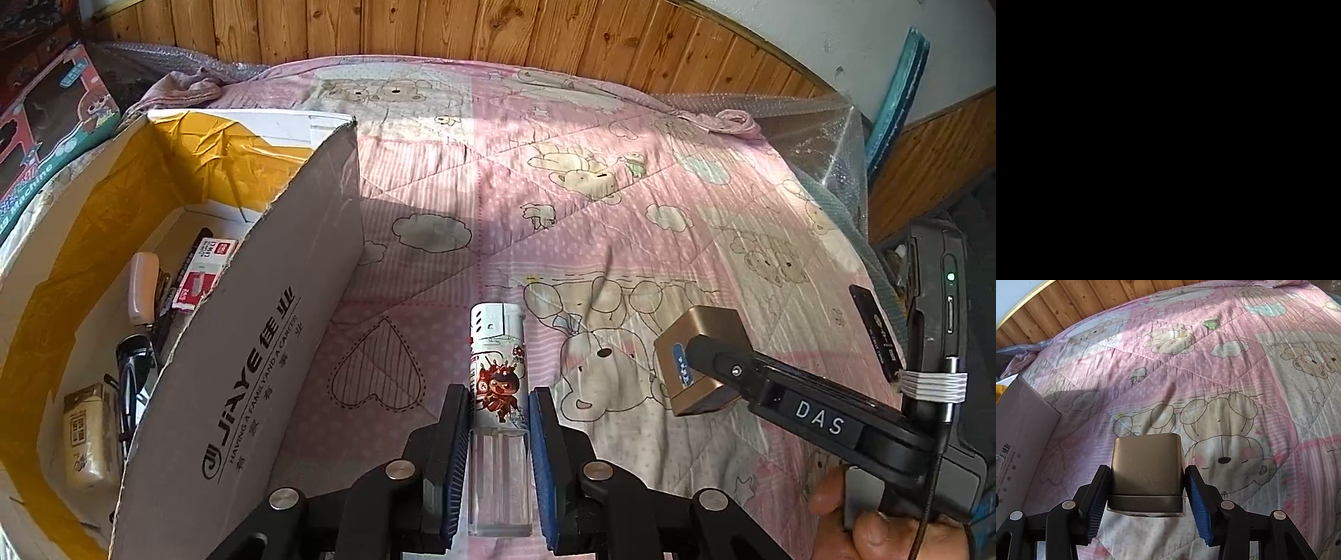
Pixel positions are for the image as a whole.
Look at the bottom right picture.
Question: The box at pixel <1022, 415> is it farther from camera than the point at <1161, 477>? Return a boolean.
Answer: True

Question: Camera-to-gold block at pixel <1146, 471> range? Tell me briefly.
Answer: Estimated at 10.8 centimeters.

Question: Can you tell how far the point at <999, 358> is from the camera? Tell me briefly.
Answer: Depth: 54.9 centimeters.

Question: From this vantage point, how far off is the point at <1282, 468>? Tell me briefly.
Answer: 16.4 centimeters, roughly.

